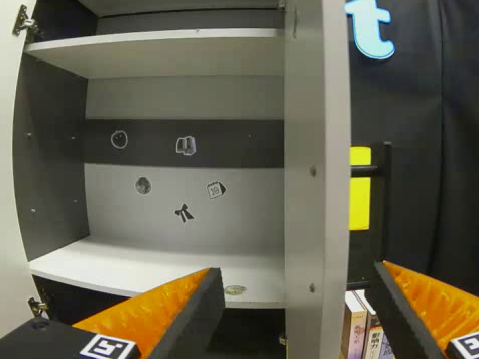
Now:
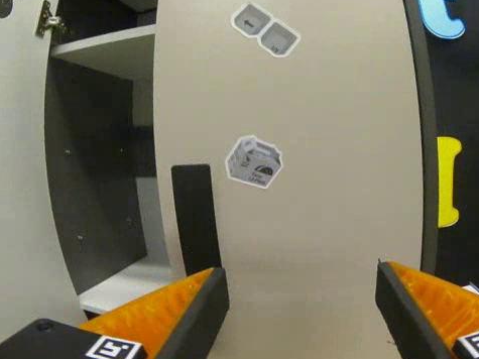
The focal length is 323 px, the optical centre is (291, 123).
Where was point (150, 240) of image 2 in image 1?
[93, 220]
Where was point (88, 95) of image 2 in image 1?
[47, 86]
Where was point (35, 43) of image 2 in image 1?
[12, 42]
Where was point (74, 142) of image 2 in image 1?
[35, 128]
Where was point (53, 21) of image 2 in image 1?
[29, 23]
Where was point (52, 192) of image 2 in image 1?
[15, 168]
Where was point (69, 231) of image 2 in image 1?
[25, 204]
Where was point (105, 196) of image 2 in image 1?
[56, 178]
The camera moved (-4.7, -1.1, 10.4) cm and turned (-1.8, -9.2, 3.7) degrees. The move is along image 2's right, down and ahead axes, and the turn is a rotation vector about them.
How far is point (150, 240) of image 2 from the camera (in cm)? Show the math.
In image 1: (93, 220)
Lens distortion: too large to triangulate
Estimated depth ≈ 65.2 cm
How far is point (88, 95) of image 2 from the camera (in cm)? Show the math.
In image 1: (47, 86)
Lens distortion: too large to triangulate
Estimated depth ≈ 49.6 cm
